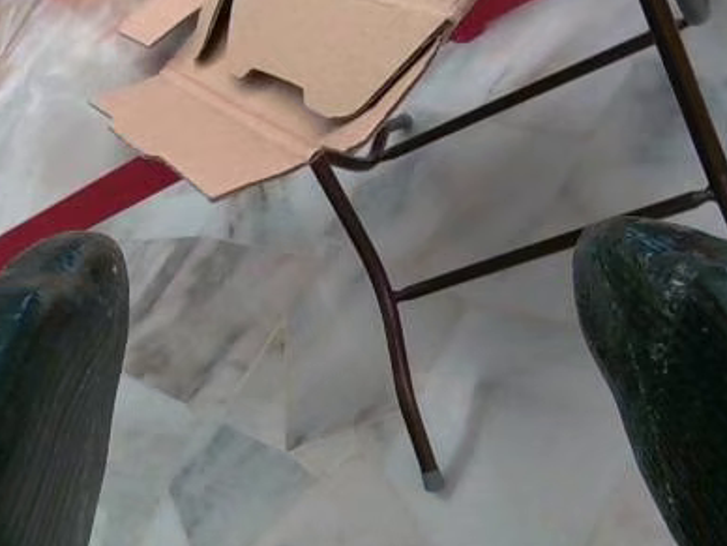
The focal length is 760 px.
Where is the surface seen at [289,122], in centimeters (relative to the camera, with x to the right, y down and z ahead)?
(-2.1, -4.2, 21.3)

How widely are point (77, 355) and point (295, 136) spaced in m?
0.145

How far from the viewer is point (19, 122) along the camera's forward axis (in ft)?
1.164

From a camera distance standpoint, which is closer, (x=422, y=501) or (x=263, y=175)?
(x=263, y=175)

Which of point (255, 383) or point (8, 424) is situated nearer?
point (8, 424)

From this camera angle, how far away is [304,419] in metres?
1.136

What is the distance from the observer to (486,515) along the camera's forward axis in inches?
35.62

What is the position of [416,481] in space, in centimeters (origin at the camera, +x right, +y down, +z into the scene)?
(6.6, 26.9, 97.1)

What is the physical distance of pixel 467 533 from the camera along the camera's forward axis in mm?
905

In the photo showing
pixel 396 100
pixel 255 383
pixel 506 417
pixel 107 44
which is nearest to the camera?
pixel 396 100

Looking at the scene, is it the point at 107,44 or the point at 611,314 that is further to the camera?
the point at 107,44

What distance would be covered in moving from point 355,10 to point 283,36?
0.092ft

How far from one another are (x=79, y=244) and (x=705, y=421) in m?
0.068

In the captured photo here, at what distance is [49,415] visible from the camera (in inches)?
2.47

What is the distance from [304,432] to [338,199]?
1.427ft

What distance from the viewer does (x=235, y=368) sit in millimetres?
1299

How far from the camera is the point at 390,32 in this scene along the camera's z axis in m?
0.196

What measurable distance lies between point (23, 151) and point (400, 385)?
1.976 feet

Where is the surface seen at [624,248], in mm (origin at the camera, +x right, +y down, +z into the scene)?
(29, -3, 90)

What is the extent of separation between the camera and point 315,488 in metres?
1.054

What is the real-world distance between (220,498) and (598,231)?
1143 mm

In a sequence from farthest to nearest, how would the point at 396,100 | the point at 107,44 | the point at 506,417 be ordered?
the point at 506,417 → the point at 107,44 → the point at 396,100

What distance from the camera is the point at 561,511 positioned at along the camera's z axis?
0.868m
